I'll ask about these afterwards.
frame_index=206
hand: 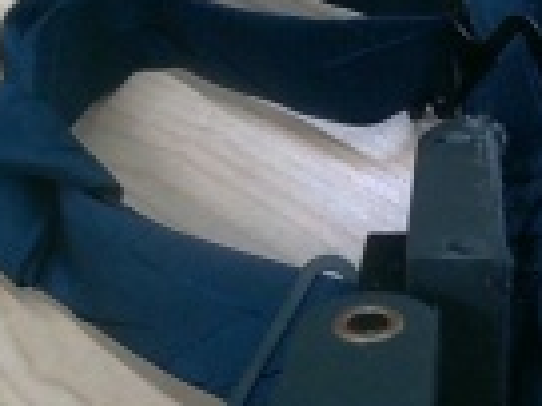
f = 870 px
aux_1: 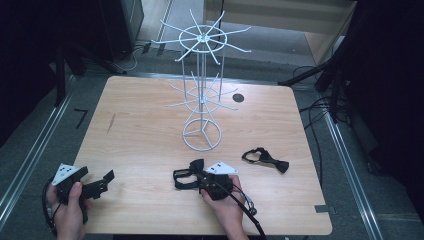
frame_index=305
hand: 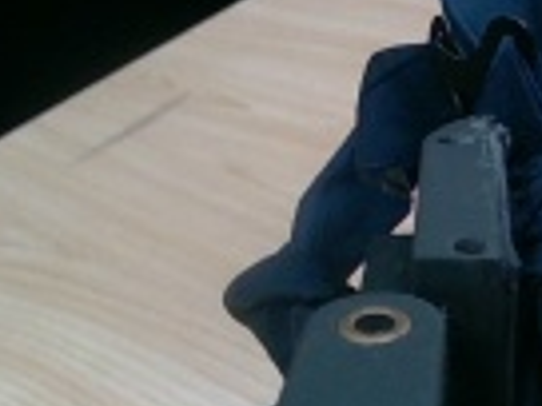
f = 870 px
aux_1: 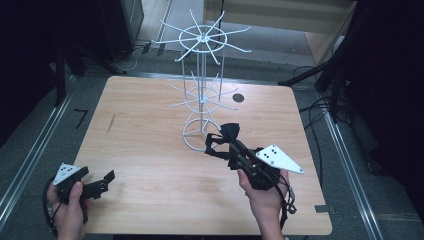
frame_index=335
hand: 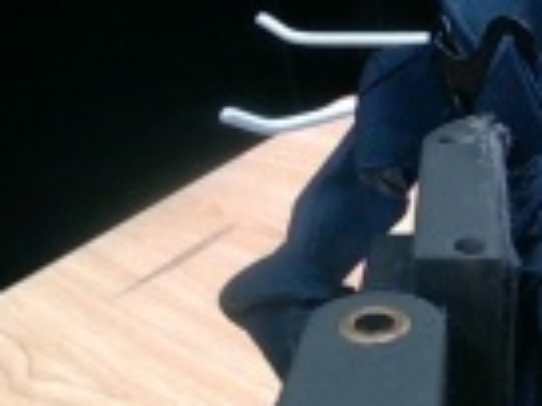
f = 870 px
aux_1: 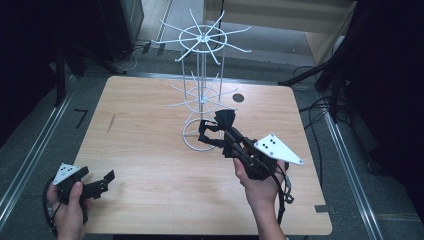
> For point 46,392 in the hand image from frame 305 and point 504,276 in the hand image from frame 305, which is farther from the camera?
point 46,392 in the hand image from frame 305
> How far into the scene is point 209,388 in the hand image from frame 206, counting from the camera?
approx. 98mm
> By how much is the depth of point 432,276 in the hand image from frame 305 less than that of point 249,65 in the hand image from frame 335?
1367mm
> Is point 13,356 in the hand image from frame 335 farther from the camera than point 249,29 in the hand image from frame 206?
yes
